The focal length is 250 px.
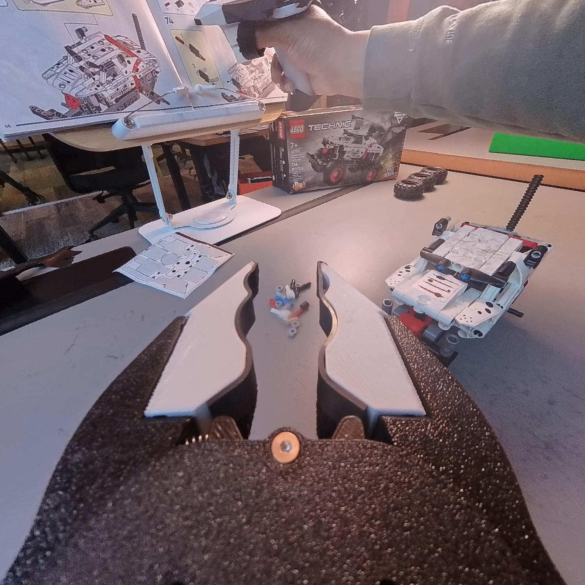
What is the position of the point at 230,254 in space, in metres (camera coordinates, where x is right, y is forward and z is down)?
(-0.091, 0.358, -0.055)

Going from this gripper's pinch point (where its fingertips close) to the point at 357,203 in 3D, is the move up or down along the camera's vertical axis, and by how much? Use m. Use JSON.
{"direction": "up", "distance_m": 0.163}

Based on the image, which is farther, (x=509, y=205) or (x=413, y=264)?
(x=509, y=205)

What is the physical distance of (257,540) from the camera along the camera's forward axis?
4.0 cm

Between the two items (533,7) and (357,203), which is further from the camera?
(357,203)

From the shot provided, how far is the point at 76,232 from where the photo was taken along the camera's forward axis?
2.115 metres

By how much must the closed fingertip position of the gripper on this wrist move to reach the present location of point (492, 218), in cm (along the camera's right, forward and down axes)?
(33.0, 25.1, -10.8)

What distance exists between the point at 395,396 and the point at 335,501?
0.032 meters

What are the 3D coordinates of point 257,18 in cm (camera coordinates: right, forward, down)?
(-3.8, 26.2, -29.3)

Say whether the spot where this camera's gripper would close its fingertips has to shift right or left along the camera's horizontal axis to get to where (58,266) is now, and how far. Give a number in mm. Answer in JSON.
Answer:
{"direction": "left", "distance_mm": 345}

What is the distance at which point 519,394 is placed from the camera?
184 mm

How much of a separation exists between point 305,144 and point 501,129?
12.79 inches

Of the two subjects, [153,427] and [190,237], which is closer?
[153,427]

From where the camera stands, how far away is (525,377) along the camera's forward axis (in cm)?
19.4

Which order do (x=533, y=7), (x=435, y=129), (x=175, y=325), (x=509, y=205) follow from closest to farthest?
(x=175, y=325) → (x=533, y=7) → (x=509, y=205) → (x=435, y=129)

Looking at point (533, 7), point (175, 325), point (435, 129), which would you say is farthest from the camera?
point (435, 129)

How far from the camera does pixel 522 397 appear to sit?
7.17 inches

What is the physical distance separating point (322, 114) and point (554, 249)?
0.429 m

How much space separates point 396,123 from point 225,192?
2.034 m

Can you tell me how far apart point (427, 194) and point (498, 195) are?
0.124 meters

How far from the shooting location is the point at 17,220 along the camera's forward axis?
240.3 cm

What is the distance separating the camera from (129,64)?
27.5 cm

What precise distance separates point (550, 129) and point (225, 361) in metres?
0.353

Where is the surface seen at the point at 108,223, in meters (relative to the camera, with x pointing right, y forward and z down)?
(-1.510, 2.009, -0.565)

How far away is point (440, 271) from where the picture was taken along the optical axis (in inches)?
7.11

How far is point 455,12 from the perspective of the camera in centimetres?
23.2

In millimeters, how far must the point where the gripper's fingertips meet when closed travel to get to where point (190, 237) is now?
286
